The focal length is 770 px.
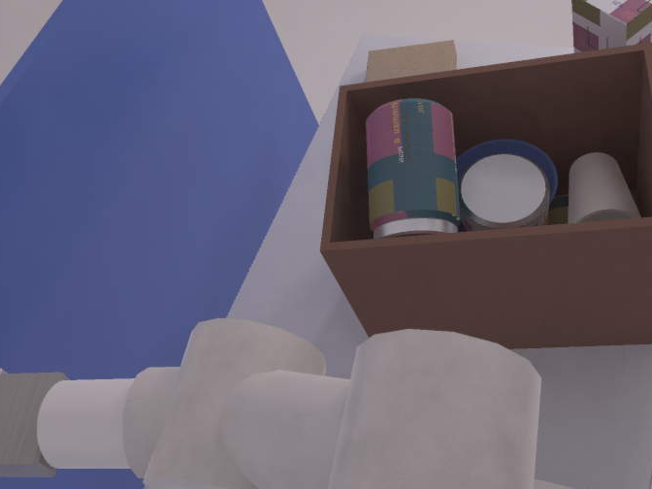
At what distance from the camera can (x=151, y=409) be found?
525 millimetres

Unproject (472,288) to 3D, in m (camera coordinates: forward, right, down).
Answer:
(0.715, 0.137, 0.041)

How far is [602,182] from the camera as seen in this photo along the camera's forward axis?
2.400 ft

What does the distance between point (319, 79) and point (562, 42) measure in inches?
27.01

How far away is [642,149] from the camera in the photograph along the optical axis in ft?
2.540

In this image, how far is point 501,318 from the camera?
2.496ft

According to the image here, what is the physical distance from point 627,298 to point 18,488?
715 millimetres

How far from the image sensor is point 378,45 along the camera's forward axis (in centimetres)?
113.0

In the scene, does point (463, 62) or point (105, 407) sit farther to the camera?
point (463, 62)

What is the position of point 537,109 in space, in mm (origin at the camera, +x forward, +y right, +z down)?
(778, 215, -137)

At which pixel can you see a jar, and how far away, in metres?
(411, 170), 0.683 metres

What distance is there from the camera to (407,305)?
75.6cm

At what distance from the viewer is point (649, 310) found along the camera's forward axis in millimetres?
719

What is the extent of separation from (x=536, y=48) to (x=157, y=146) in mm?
526

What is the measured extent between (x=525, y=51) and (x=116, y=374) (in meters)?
0.702

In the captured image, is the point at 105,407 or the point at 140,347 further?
the point at 140,347

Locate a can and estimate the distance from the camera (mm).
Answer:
(503, 193), 710 mm

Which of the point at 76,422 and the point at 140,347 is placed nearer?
the point at 76,422

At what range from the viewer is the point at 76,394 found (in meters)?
0.555
